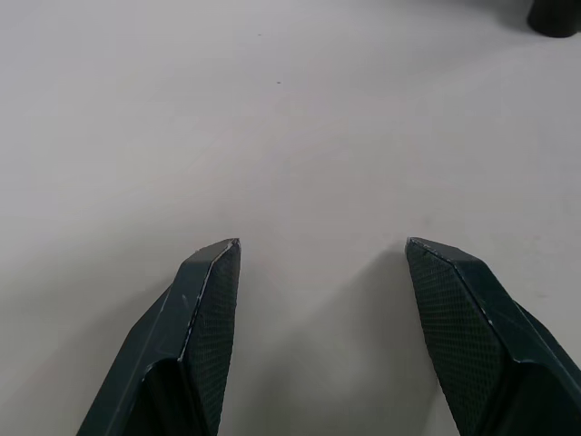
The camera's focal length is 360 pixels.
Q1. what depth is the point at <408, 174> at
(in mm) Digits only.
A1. 122

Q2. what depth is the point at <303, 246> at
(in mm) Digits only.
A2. 109

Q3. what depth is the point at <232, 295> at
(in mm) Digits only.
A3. 93

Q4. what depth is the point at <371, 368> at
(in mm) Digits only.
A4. 89

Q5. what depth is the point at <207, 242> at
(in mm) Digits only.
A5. 109

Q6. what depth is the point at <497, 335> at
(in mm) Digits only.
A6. 61

